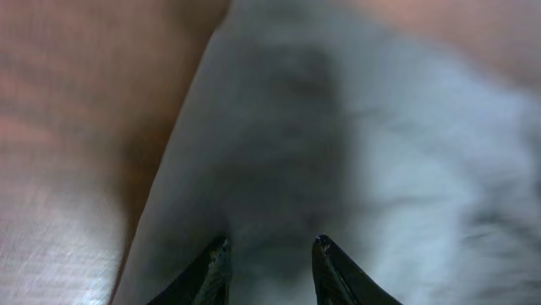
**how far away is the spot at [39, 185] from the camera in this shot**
approx. 10.5 cm

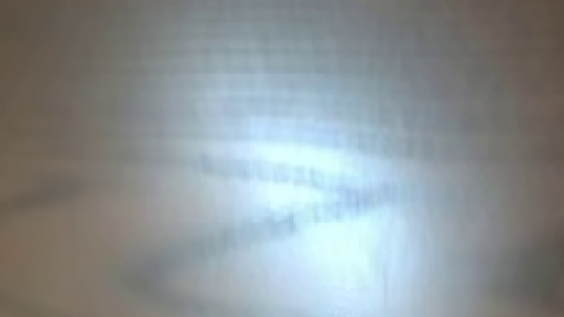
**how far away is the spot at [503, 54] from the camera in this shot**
approx. 18.0 cm

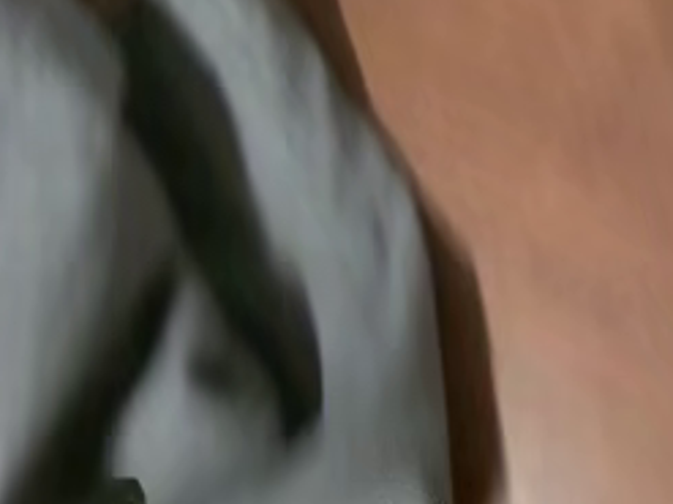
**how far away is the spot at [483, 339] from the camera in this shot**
approx. 21.8 cm

